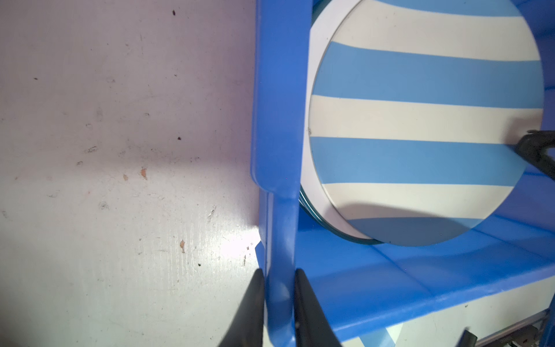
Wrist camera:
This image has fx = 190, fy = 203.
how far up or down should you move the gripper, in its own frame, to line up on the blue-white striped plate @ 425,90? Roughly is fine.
up by 7 cm
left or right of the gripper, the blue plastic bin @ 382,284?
right
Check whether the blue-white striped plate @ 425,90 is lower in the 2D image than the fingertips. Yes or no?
no
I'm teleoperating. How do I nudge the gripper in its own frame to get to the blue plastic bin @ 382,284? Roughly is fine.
right by 7 cm, down by 3 cm, forward by 2 cm
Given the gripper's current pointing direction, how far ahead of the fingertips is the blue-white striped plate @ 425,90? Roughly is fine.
approximately 10 cm
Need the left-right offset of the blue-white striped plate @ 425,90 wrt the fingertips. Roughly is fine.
right by 12 cm
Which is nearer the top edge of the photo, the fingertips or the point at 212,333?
the fingertips
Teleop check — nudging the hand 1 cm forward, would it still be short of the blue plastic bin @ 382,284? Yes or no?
yes
